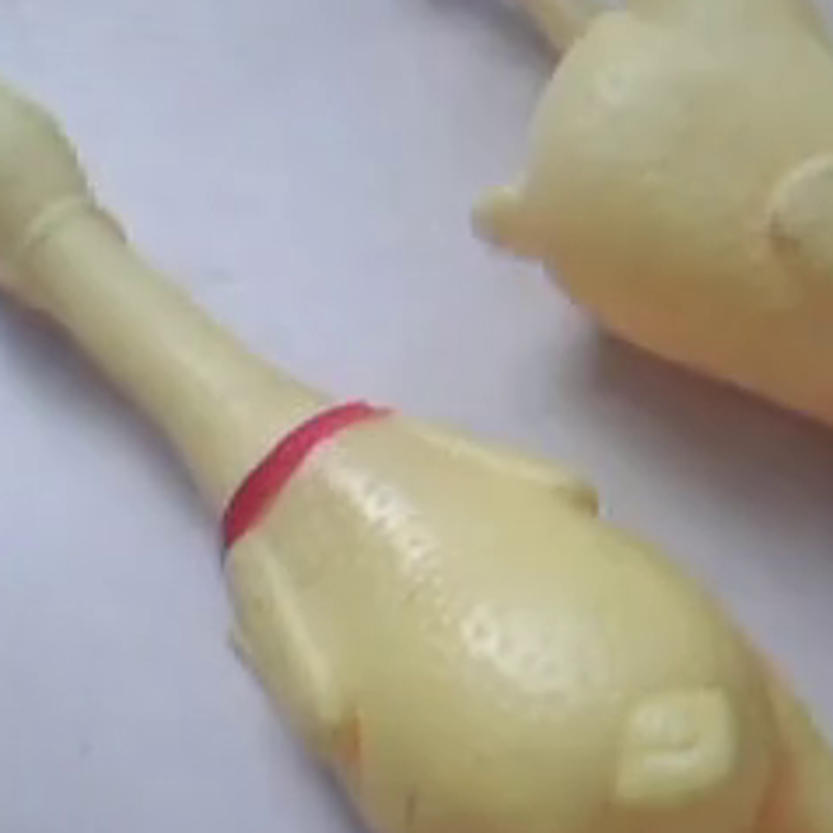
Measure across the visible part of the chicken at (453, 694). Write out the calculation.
True size ≈ 7.5 cm
Endpoints: (344, 789), (633, 540)
Size in the image = √((633 - 344)² + (789 - 540)²) = 381 px
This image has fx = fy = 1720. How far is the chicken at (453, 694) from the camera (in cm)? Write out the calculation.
Distance from the camera = focal length · true size / size in the image = 1720 · 7.5 / 381 = 33.9 cm
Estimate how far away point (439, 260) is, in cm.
43.9
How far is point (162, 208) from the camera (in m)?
0.447
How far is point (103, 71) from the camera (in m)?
0.465
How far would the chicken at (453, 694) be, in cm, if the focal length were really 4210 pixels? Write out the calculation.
Distance from the camera = focal length · true size / size in the image = 4210 · 7.5 / 381 = 82.9 cm
